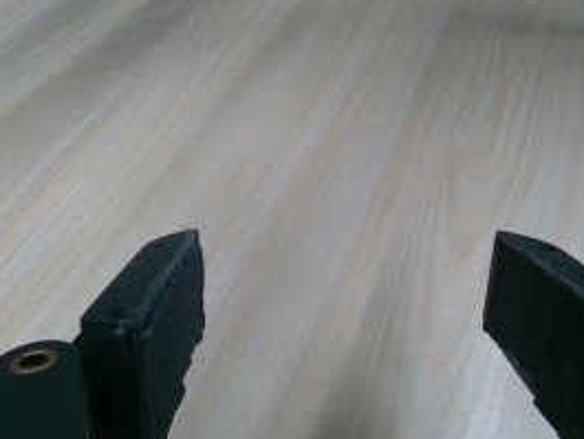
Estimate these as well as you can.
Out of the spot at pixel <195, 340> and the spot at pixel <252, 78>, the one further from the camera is the spot at pixel <252, 78>.
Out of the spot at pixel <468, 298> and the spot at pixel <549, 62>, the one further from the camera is the spot at pixel <549, 62>.
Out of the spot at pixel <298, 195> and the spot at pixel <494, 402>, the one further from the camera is the spot at pixel <298, 195>.
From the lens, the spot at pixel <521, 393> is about 13.9 centimetres away.
